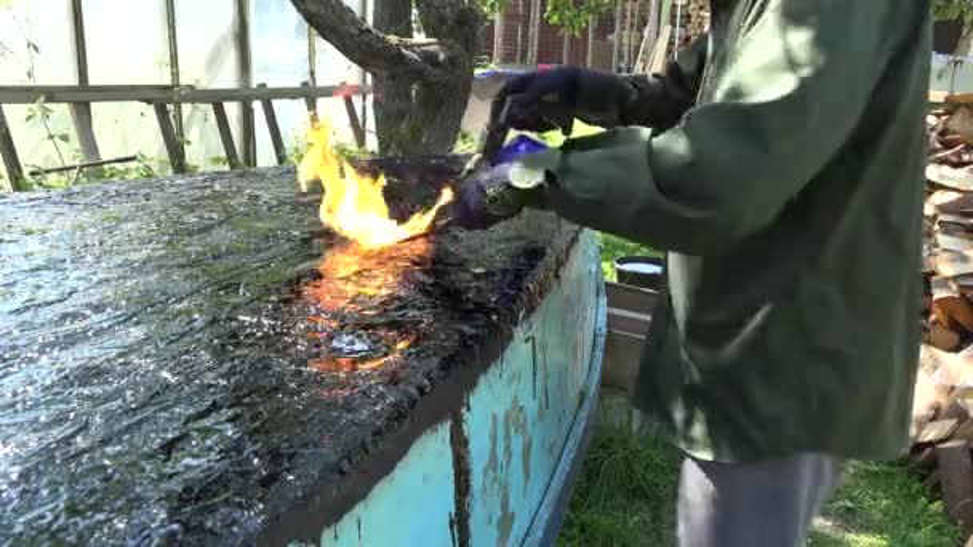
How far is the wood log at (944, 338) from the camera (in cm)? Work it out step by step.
Edge pixels: (925, 332), (967, 341)
Actual size ≈ 21.0 cm
Size in pixels = sqrt((967 - 925)^2 + (341 - 332)^2) = 43 px
Focal length ≈ 830 px
Distance = focal length * actual size / size in pixels = 830 * 21.0 / 43 = 405.3 cm
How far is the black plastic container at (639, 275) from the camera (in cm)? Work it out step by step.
Edge pixels: (613, 266), (665, 272)
Actual size ≈ 28.9 cm
Size in pixels = sqrt((665 - 613)^2 + (272 - 266)^2) = 52 px
Distance = focal length * actual size / size in pixels = 830 * 28.9 / 52 = 461.3 cm
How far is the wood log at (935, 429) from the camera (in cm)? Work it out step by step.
Edge pixels: (916, 443), (959, 419)
Actual size ≈ 20.6 cm
Size in pixels = sqrt((959 - 916)^2 + (443 - 419)^2) = 49 px
Distance = focal length * actual size / size in pixels = 830 * 20.6 / 49 = 348.9 cm
